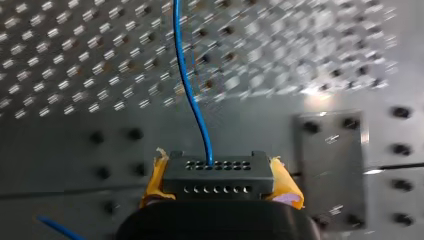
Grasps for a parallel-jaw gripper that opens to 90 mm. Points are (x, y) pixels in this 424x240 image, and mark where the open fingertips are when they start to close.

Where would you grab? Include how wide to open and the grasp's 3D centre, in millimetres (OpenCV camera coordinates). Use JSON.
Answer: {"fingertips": [[171, 18], [192, 114]], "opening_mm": 61, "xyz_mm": [-20, -39, 193]}

